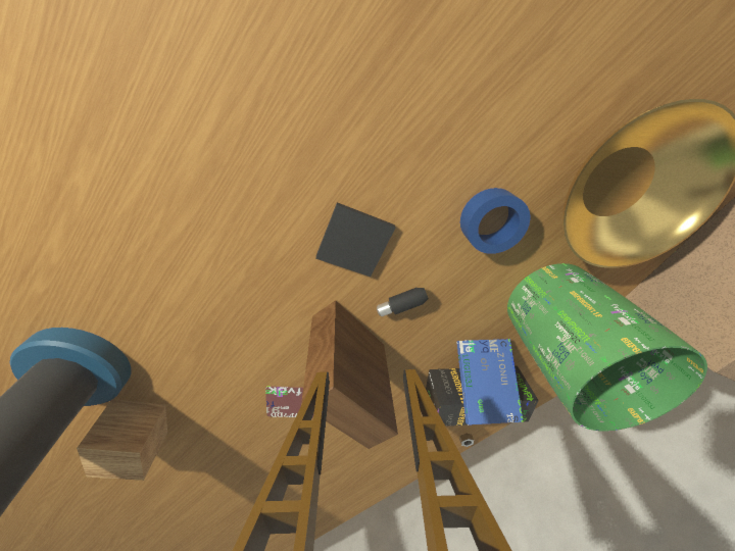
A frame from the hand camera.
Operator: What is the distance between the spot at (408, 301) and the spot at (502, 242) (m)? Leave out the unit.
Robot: 0.091
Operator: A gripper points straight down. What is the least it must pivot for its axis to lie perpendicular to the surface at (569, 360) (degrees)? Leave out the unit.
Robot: 89
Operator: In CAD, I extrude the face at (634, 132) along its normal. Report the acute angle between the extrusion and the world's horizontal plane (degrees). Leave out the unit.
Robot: 53
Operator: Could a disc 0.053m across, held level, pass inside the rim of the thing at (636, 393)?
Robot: yes
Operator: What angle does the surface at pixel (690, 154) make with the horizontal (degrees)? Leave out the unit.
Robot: 38
